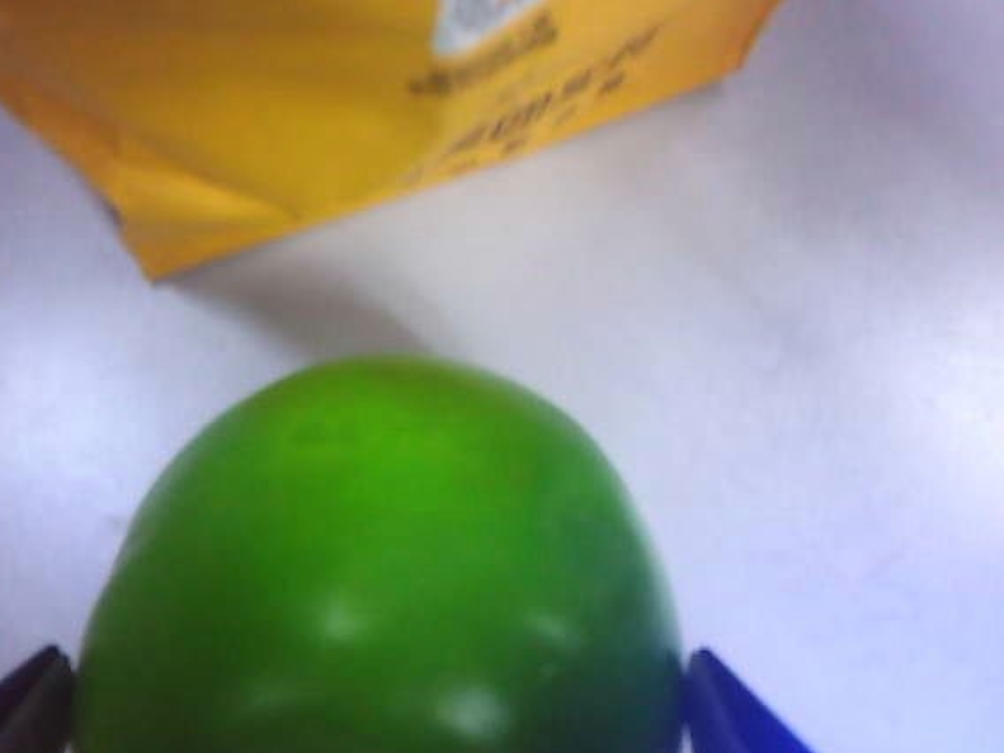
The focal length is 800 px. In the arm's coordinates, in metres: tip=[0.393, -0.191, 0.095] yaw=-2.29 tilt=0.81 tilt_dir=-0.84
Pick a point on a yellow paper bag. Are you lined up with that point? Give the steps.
Yellow paper bag: pixel (251, 76)
Going straight down, the gripper lands at: (374, 661)
Offset right in the image: about -0.017 m
Offset up in the image: about 0.062 m
Image right, in the arm's axes = (cos(yaw), sin(yaw)) = (cos(-2.29), sin(-2.29)) = (-0.659, -0.752)
Image up, in the arm's axes = (-sin(yaw), cos(yaw)) = (0.752, -0.659)
Move = offset right * image right + offset up * image up = -0.017 * (-0.659, -0.752) + 0.062 * (0.752, -0.659) = (0.058, -0.028) m
Target = tip + move = (0.393, -0.191) + (0.058, -0.028) = (0.451, -0.219) m
Length of the move = sqrt(0.058^2 + (-0.028)^2) = 0.064 m
Lined up (within 0.02 m)? 0.064 >= 0.02, so no
